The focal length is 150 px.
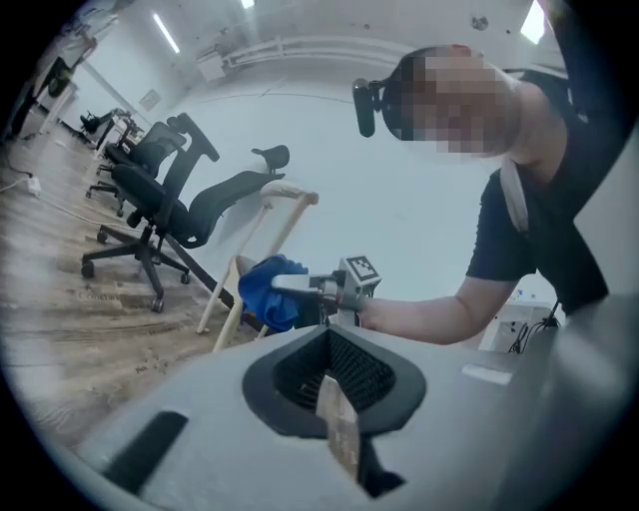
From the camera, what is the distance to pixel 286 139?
3.708 feet

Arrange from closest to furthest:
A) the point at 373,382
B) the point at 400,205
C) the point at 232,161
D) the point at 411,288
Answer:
the point at 373,382
the point at 411,288
the point at 400,205
the point at 232,161

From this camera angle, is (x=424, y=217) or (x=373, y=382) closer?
(x=373, y=382)

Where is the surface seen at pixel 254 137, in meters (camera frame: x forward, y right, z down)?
(1.192, -0.675, -1.145)

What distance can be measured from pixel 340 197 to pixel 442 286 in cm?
86.0

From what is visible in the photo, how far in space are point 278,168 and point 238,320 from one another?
1.056m

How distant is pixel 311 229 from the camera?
0.934m

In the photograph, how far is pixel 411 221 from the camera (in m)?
0.868

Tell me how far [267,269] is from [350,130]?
4.625 ft

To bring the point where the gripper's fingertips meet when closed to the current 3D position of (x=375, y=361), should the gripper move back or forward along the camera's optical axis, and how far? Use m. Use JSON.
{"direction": "back", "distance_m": 0.046}

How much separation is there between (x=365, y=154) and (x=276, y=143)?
0.785 meters

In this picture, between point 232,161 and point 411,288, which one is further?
point 232,161

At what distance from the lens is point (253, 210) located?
3.311 feet

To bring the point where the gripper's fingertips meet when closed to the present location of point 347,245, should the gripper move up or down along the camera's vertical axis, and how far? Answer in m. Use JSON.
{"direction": "up", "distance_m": 0.104}

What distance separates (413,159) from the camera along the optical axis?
95.0 centimetres

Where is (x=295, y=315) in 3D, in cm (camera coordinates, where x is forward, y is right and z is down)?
(22.1, -4.3, 9.6)

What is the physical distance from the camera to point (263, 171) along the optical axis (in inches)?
42.44

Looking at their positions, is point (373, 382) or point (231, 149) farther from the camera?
point (231, 149)

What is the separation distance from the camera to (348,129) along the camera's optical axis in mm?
1078

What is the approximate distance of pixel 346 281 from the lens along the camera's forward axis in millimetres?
244

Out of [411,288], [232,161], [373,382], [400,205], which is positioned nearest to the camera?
[373,382]

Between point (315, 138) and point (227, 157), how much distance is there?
2.835 ft

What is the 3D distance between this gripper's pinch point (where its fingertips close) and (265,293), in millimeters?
149

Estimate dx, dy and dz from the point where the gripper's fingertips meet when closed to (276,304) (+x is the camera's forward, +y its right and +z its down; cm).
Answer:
(10.4, -7.8, 2.3)

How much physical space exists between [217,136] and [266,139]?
2.604 feet

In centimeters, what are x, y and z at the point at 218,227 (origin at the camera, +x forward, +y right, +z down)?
(100.9, -79.7, -20.2)

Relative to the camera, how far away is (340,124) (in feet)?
3.620
